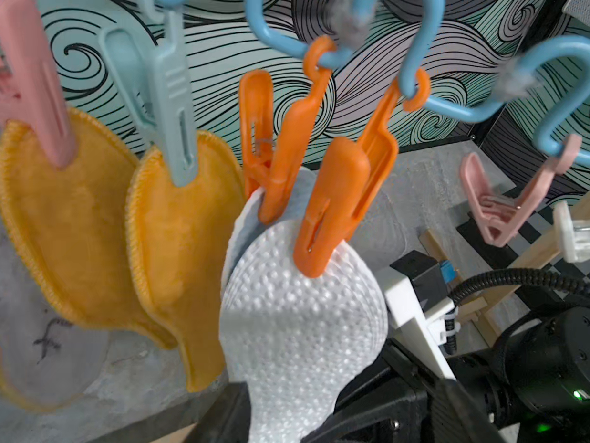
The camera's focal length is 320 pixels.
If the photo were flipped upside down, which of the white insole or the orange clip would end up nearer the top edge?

The white insole.

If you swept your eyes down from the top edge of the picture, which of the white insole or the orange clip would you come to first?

The orange clip.

